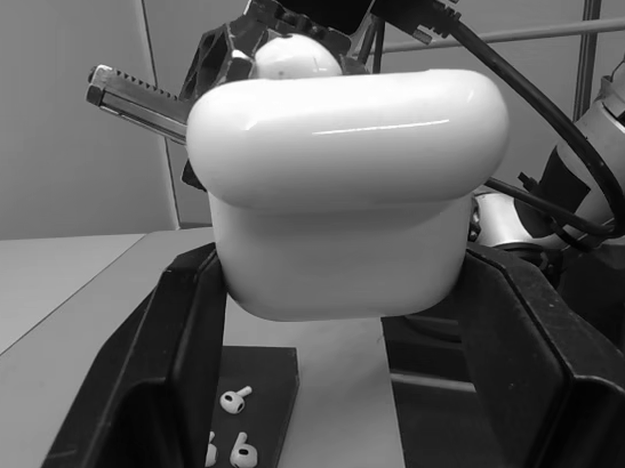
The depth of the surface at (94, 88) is 12.3 cm.
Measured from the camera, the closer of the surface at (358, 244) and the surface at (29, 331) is the surface at (358, 244).
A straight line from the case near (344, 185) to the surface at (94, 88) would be 9.1 cm long.
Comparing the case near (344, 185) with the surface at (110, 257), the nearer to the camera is the case near (344, 185).
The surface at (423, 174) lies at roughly 7.0 cm from the camera.
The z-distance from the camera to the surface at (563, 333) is 6.5 cm.
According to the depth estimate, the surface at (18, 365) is 40.7 cm from the camera.
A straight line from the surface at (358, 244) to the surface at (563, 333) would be 3.6 cm long.
